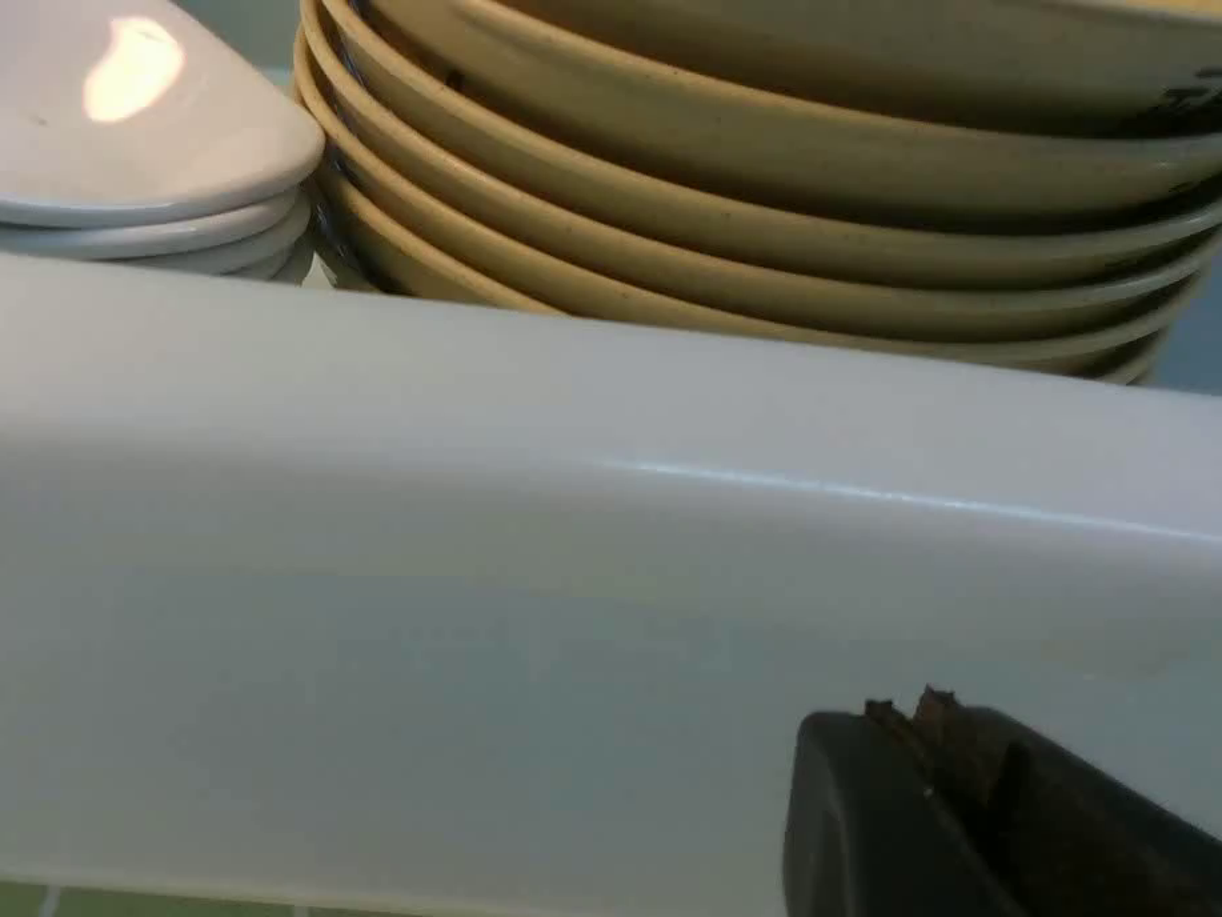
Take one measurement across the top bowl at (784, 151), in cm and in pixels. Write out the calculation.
True span ≈ 14.0 cm
Edge pixels: (459, 85), (1215, 173)
Span in the image = √((1215 − 459)² + (173 − 85)²) = 761 px
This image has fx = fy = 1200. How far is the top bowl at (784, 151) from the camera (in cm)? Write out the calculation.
Distance from the camera = focal length × true span / span in the image = 1200 × 14.0 / 761 = 22.1 cm
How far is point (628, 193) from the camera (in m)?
0.22
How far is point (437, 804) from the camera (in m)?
0.20
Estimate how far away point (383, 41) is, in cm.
23.9
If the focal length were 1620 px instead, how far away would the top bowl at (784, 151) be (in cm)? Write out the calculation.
Distance from the camera = focal length × true span / span in the image = 1620 × 14.0 / 761 = 29.8 cm
